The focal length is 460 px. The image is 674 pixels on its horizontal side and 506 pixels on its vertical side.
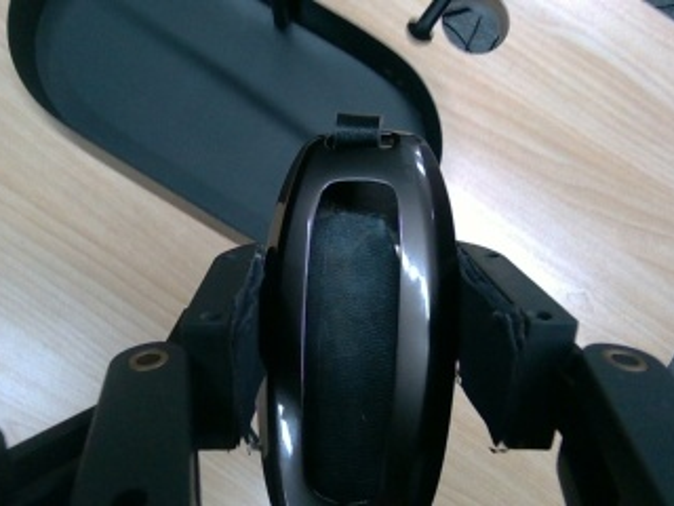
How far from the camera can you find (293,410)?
94 mm

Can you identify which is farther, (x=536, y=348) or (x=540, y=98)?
(x=540, y=98)

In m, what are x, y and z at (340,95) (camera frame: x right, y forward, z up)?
(0.002, 0.321, 0.110)

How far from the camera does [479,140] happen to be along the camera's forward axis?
12.97 inches

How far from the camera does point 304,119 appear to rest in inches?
12.55

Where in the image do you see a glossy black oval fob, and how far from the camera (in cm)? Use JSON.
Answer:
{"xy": [354, 211], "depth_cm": 9.6}

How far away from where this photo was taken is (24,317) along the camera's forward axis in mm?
299

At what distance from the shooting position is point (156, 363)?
0.223 feet

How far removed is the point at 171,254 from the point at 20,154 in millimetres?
126

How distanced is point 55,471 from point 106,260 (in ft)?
0.896

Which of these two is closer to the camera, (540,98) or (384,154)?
(384,154)

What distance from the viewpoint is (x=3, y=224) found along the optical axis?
0.301 m

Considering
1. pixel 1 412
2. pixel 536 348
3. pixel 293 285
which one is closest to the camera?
pixel 536 348

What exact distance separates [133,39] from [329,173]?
29.0 cm

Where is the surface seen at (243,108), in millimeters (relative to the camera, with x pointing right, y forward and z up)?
(-66, 316, 101)

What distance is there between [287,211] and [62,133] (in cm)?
28.5

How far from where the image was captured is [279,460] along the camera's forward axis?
0.094m

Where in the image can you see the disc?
(472, 17)

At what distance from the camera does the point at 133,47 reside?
0.312 meters
